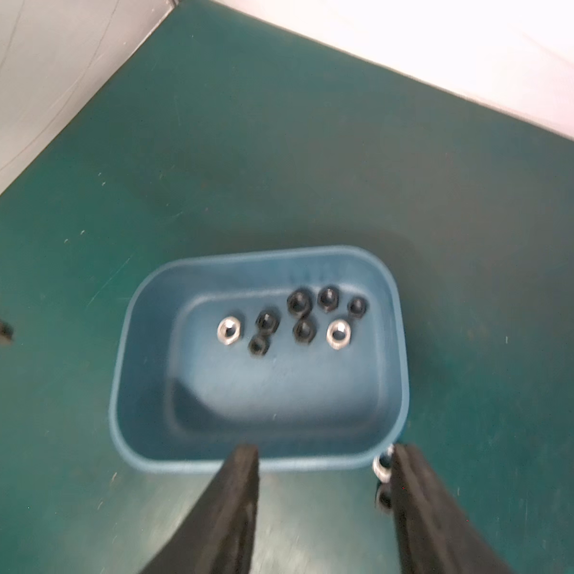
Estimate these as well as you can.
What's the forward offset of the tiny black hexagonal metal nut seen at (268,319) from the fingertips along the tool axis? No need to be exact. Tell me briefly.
About 23 cm.
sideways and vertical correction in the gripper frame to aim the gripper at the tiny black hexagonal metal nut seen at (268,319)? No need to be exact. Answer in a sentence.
Move the gripper 5 cm left and 10 cm down.
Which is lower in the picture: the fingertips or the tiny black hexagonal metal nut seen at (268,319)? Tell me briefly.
In the picture, the fingertips appear lower than the tiny black hexagonal metal nut seen at (268,319).
